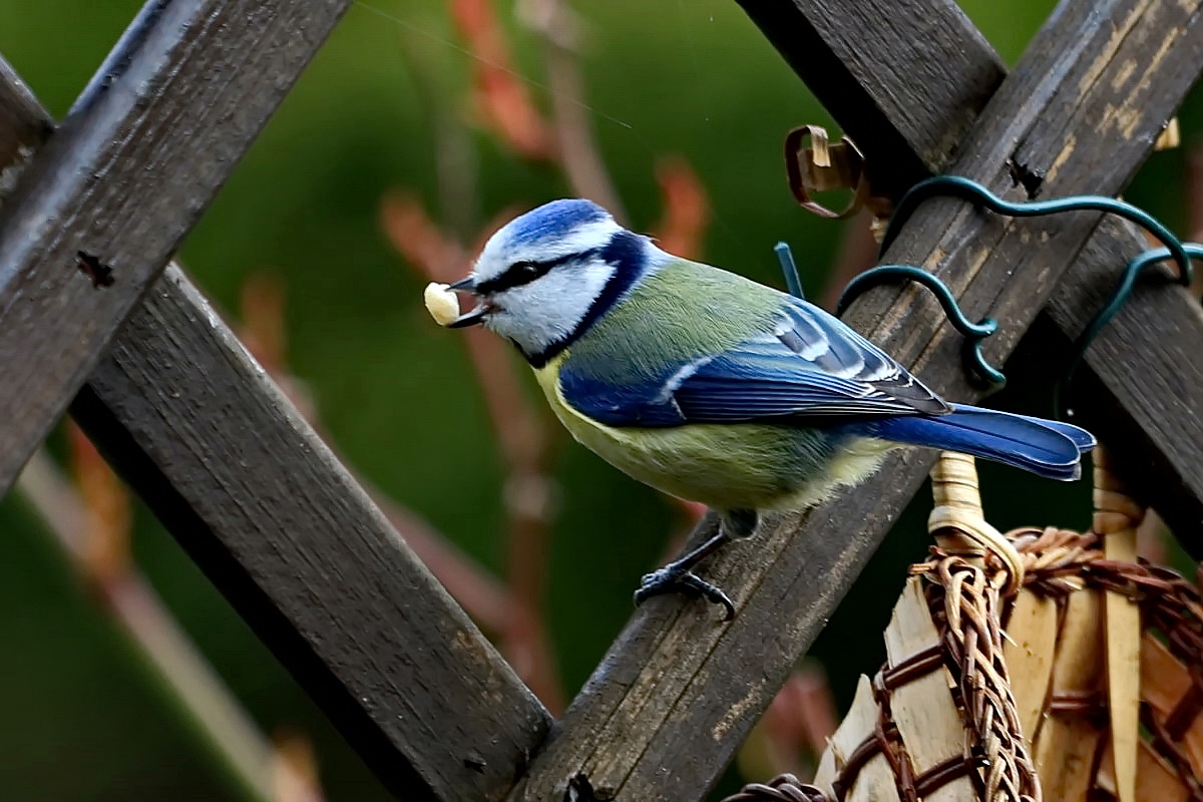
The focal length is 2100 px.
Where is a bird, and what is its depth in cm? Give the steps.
Pixel: (717, 378)
Edge pixels: (457, 282), (1073, 478)
Size in pixels = sqrt((1073 - 457)^2 + (478 - 282)^2) = 646 px
True size: about 11.2 cm
Depth = focal length * true size / size in pixels = 2100 * 11.2 / 646 = 36.4 cm
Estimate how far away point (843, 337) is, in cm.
34.7
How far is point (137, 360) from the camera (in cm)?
29.4
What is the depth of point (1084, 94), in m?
0.356
